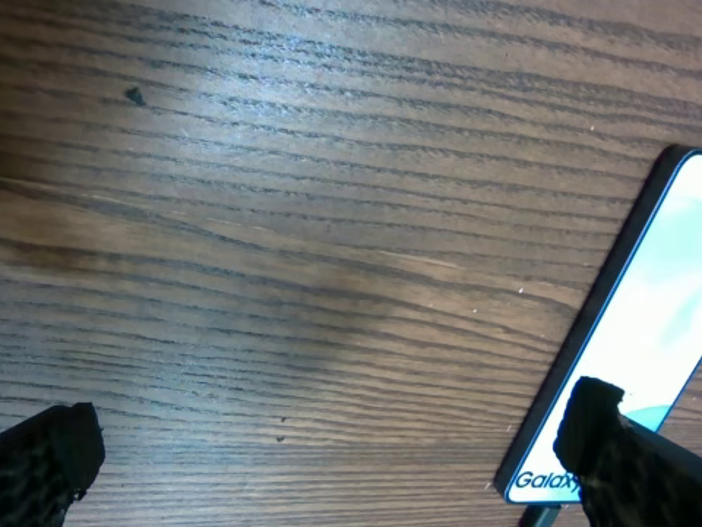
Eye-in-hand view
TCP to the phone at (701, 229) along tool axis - 0.09 meters
